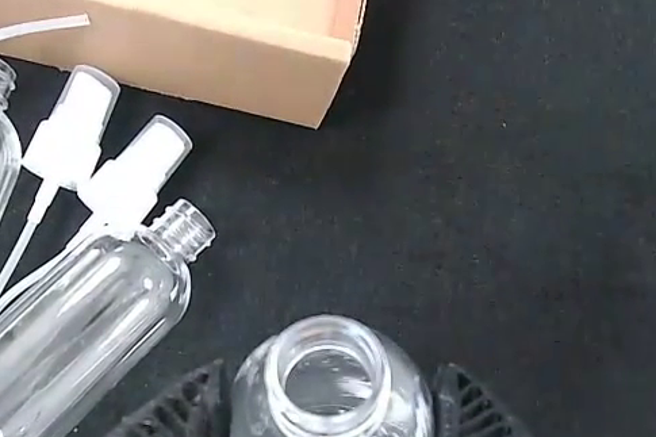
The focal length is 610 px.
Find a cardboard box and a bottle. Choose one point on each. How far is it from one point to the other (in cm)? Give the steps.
Cardboard box: at (263, 46), depth ≈ 19.4 cm
Bottle: at (10, 394), depth ≈ 19.3 cm
Gap in the image plane ≈ 13.5 cm
Depth gap = 19.4 − 19.3 = 0.1 cm
Straight-line distance = √(gap in the image plane² + depth gap²) = √(13.5² + 0.1²) = 13.5 cm
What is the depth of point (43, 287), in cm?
20.3
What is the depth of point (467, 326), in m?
0.244
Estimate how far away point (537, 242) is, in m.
0.253
